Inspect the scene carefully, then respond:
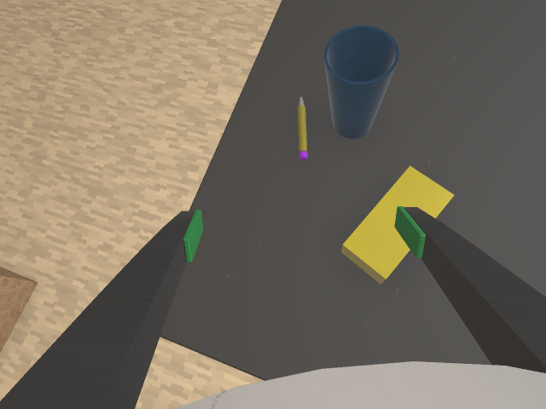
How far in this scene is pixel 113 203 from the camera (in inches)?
57.89

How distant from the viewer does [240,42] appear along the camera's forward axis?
1.67 metres

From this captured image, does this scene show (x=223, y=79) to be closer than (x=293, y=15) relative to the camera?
No

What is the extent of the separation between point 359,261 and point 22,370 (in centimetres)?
145.4

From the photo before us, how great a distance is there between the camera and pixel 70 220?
4.825 ft

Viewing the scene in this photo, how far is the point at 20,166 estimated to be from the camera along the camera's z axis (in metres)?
1.60

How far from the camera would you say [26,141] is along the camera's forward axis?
1.64 m

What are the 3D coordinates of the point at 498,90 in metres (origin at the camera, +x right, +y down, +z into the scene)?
(0.265, -0.134, 0.426)

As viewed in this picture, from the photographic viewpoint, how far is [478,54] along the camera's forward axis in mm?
446

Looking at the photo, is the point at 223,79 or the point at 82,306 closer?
the point at 82,306

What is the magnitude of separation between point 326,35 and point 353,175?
0.684 ft

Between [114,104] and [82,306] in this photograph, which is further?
[114,104]

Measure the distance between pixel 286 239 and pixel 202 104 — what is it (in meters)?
1.31

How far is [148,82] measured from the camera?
1.66 meters

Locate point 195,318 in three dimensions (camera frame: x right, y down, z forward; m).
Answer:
(-0.082, 0.121, 0.384)

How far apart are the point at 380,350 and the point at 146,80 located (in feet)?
5.39

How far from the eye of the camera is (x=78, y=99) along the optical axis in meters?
1.68

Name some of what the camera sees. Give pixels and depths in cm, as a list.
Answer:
- cup (358, 64): 38.3 cm
- block (379, 230): 35.4 cm
- pen (302, 130): 43.2 cm
